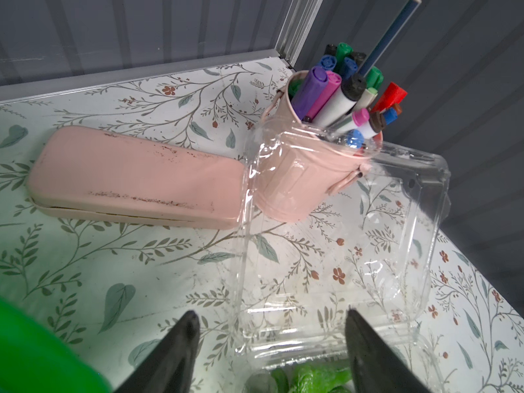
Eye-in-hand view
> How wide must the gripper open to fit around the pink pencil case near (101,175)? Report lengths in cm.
7.2 cm.
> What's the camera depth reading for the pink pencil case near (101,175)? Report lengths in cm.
17.4 cm.
